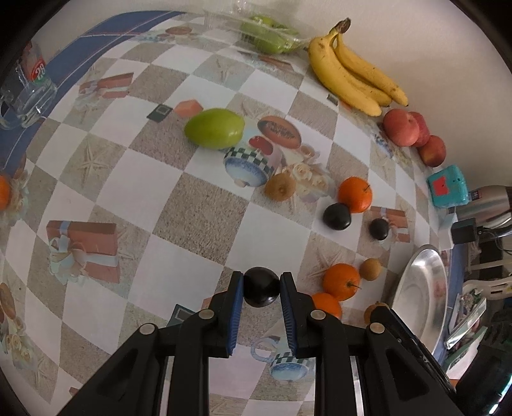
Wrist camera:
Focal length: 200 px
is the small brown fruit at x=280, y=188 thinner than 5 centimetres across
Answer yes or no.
yes
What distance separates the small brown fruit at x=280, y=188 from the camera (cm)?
16.8 centimetres
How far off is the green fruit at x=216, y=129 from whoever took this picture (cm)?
14.7 centimetres
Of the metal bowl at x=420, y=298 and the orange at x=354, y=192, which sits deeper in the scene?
the metal bowl
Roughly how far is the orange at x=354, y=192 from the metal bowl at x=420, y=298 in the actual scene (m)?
0.250 metres
